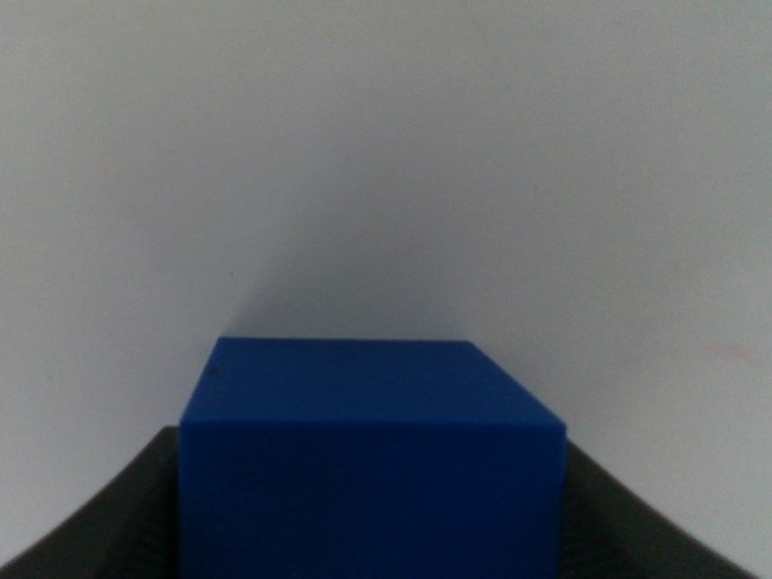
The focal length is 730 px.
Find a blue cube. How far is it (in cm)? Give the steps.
Pixel: (373, 449)
Edge pixels: (179, 458), (563, 458)
Span in pixels = 563 - 179 = 384 px
Physical span ≈ 5.3 cm
Distance from the camera = focal length × physical span / span in pixels = 730 × 5.3 / 384 = 10.1 cm
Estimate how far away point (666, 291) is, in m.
0.154
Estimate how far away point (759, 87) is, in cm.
15.0
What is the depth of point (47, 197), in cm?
15.0
